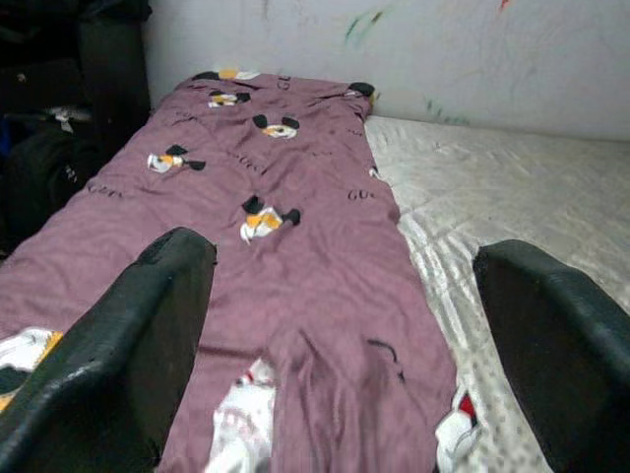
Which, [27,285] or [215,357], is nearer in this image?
[215,357]

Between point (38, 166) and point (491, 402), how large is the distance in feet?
3.441

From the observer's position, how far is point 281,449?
0.306 meters

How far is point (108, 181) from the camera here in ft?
2.608

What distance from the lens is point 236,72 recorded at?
4.288ft

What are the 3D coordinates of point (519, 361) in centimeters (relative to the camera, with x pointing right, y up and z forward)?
(4.2, -2.7, 8.4)

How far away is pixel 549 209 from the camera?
0.920m

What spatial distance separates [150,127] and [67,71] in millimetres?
239

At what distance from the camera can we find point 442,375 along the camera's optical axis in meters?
0.463

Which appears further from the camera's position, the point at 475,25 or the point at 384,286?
the point at 475,25

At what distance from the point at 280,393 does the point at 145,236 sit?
41.9 cm

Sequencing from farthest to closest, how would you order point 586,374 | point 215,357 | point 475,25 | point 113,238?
point 475,25
point 113,238
point 215,357
point 586,374

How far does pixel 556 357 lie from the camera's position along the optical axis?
7.1cm

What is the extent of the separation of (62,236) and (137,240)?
11.4 cm

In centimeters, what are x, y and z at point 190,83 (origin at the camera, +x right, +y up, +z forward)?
(-38.9, 46.1, 125.9)

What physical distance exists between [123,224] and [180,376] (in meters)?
0.670

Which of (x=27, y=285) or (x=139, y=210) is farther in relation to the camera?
(x=139, y=210)

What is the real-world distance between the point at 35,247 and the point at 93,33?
0.646m

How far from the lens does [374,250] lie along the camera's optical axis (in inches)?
25.98

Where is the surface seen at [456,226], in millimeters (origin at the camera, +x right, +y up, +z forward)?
(284, 10, 811)

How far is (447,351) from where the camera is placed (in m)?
0.489

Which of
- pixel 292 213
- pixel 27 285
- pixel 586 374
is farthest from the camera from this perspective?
pixel 292 213

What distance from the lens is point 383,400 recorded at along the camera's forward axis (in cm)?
40.6
